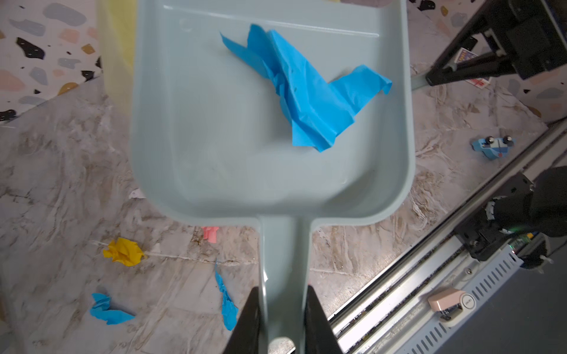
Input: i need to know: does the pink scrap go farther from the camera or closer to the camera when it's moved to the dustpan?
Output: Closer.
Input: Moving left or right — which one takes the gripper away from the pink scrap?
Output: Right.
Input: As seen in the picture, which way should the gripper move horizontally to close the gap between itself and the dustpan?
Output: Left.
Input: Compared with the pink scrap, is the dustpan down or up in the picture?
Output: Up.
